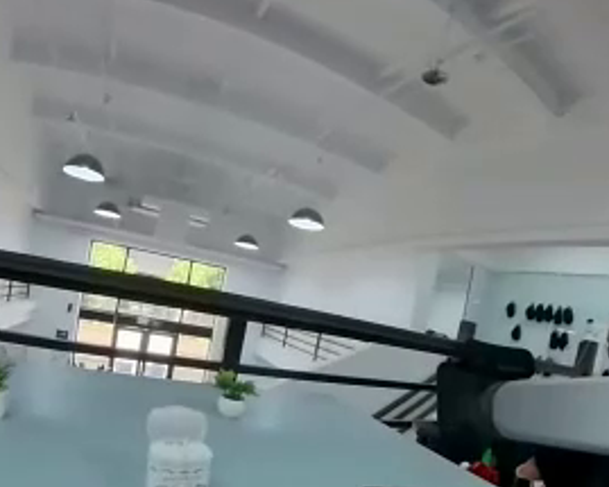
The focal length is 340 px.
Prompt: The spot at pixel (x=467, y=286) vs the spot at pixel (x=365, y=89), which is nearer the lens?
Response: In this photo, of the spot at pixel (x=467, y=286) and the spot at pixel (x=365, y=89), the one closer to the camera is the spot at pixel (x=365, y=89).

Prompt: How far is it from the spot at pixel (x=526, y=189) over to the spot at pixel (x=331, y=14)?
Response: Going straight from the spot at pixel (x=526, y=189) to the spot at pixel (x=331, y=14) covers 2.63 m.

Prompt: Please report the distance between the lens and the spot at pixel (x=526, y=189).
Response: The z-distance from the camera to the spot at pixel (x=526, y=189) is 3.45 m.

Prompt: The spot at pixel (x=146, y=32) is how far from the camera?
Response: The spot at pixel (x=146, y=32) lies at roughly 3.61 m from the camera.

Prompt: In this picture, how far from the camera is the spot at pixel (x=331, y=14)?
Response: The distance from the camera to the spot at pixel (x=331, y=14) is 3.24 m.

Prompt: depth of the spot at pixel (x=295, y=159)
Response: The spot at pixel (x=295, y=159) is at a depth of 5.68 m.

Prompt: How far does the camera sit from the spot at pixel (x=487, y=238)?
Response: In camera coordinates, the spot at pixel (x=487, y=238) has a depth of 3.67 m.

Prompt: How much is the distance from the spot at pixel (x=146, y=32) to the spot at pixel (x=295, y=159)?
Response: Measured point to point, the spot at pixel (x=146, y=32) and the spot at pixel (x=295, y=159) are 2.85 m apart.

